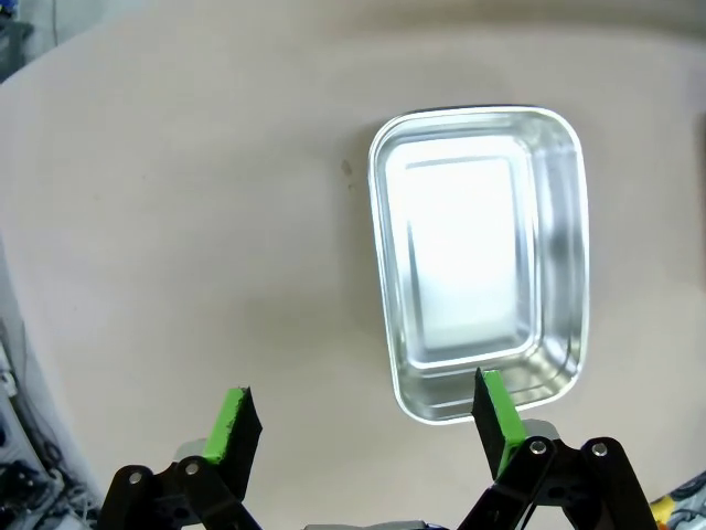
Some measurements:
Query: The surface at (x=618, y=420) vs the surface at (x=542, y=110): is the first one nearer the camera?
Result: No.
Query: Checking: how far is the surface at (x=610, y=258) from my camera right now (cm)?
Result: Its depth is about 27.3 centimetres.
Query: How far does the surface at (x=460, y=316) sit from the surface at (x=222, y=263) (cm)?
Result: Straight line: 17.3 centimetres.
